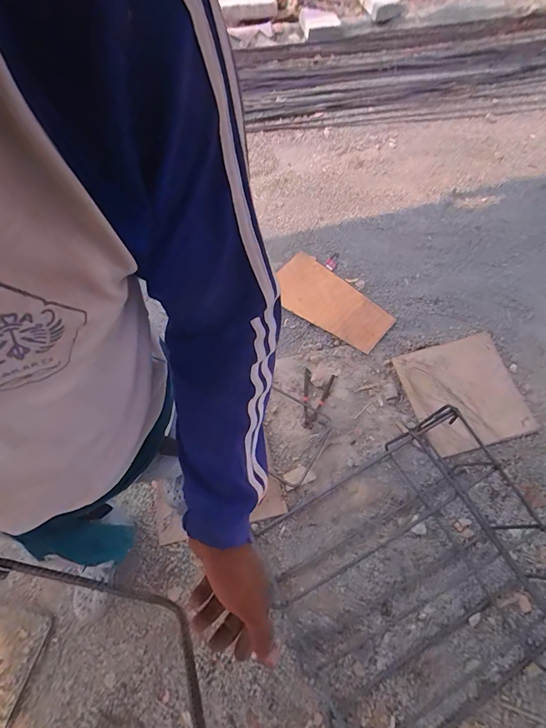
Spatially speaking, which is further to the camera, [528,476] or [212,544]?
[528,476]

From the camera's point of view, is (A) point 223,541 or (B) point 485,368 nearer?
(A) point 223,541

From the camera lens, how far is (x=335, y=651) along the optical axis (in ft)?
3.50

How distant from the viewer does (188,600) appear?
1.11 metres

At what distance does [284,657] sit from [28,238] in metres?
1.26

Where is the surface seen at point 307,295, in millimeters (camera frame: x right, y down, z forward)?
(148, -290, 1603)

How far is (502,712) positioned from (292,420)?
0.98 meters

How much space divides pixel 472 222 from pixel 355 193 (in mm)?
580

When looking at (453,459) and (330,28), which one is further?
(330,28)

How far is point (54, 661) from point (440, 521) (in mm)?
1193

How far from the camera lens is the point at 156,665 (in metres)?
1.05

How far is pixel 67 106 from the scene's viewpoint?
0.426ft

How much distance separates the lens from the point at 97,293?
19.1 cm

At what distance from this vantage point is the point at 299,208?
1.71 m

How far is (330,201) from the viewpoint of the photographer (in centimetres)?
171.5

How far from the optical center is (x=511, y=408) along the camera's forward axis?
1369mm

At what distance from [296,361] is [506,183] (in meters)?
1.48

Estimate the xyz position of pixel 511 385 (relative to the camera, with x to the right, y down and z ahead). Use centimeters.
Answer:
(89.6, 8.3, 142.6)

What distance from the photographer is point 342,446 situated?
130.6 centimetres

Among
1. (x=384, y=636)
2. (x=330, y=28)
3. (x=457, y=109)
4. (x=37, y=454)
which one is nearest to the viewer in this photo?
(x=37, y=454)

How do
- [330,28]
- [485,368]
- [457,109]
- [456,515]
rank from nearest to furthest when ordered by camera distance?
[456,515] < [485,368] < [330,28] < [457,109]

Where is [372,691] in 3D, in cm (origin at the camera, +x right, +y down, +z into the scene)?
(27.0, 89.1, 103.0)

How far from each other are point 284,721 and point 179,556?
503 mm
